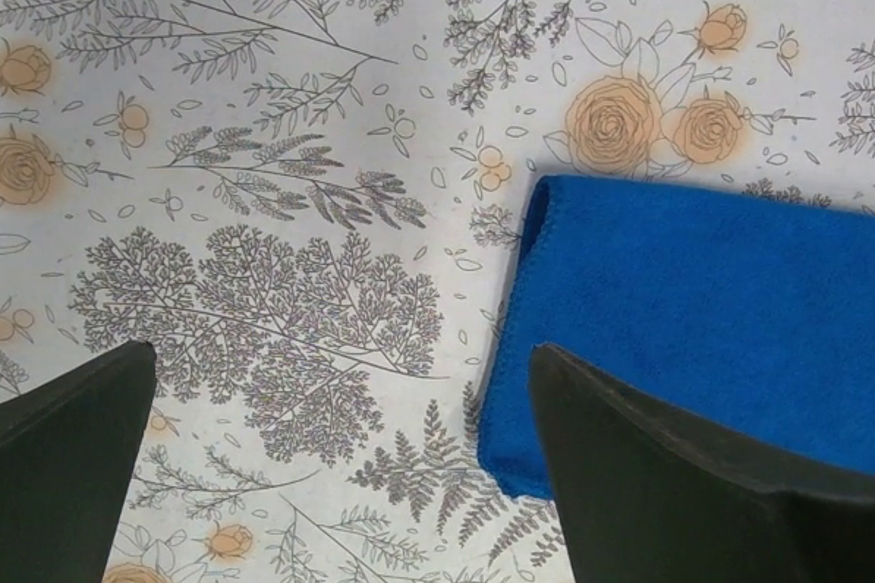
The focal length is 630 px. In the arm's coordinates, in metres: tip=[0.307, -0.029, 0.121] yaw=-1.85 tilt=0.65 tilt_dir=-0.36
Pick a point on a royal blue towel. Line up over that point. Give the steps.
Royal blue towel: pixel (770, 311)
Going straight down, the gripper lands at: (329, 258)
Gap right in the image ≈ 0.192 m
Gap up in the image ≈ -0.025 m
Image right, in the arm's axes = (cos(yaw), sin(yaw)) = (cos(-1.85), sin(-1.85)) = (-0.276, -0.961)
Image up, in the arm's axes = (-sin(yaw), cos(yaw)) = (0.961, -0.276)
Move = gap right × image right + gap up × image up = 0.192 × (-0.276, -0.961) + (-0.025) × (0.961, -0.276) = (-0.077, -0.178) m
Target = tip + move = (0.307, -0.029) + (-0.077, -0.178) = (0.230, -0.207) m
Distance to move = √((-0.077)² + (-0.178)²) = 0.194 m
Already lined up (within 0.02 m)? 0.194 ≥ 0.02, so no
